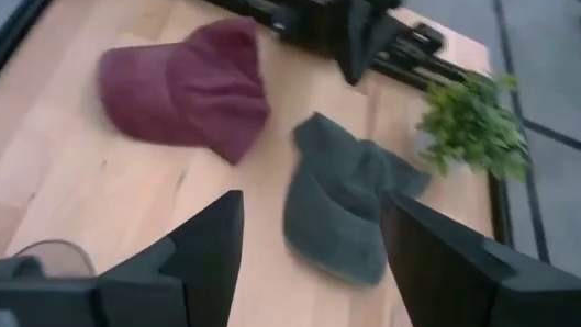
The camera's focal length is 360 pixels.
- distance from the green hat at (345, 202) to the maroon hat at (187, 91) (meters): 0.235
- depth of the green hat at (345, 202) (meters): 0.447
- the surface at (539, 126) observed depth (meters): 2.302
- depth to the surface at (135, 105) (meters): 0.402
- range the surface at (124, 235) to the surface at (335, 12) (meters): 0.323
- camera-to-maroon hat at (187, 91) distance (meters): 0.419
- measured distance the surface at (135, 182) to the surface at (28, 121) (meters): 0.137
